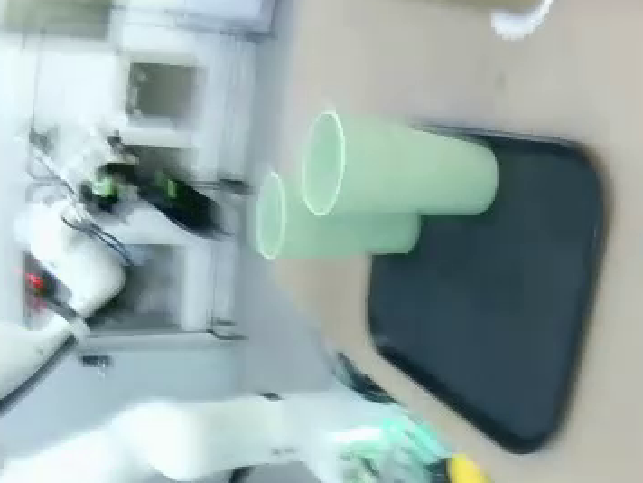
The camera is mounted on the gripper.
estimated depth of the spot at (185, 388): 173.1 in
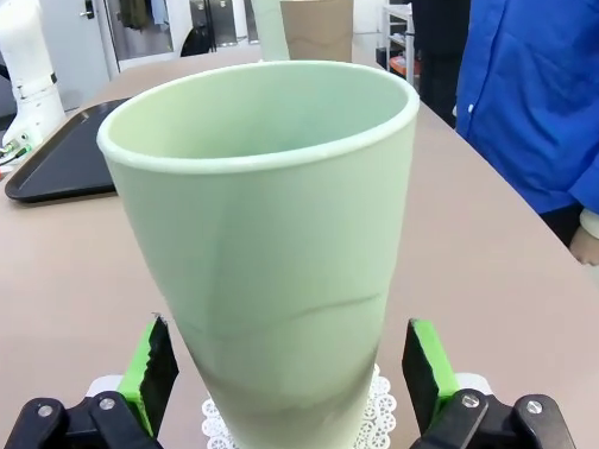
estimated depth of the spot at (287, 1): 16.9 in
